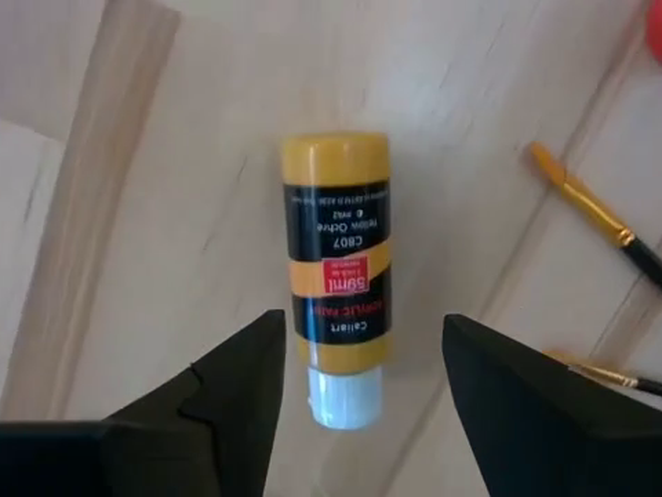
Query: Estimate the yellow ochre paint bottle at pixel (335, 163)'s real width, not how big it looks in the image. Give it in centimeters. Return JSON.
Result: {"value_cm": 3.0}
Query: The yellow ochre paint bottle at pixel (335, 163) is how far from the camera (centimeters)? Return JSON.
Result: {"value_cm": 12.3}
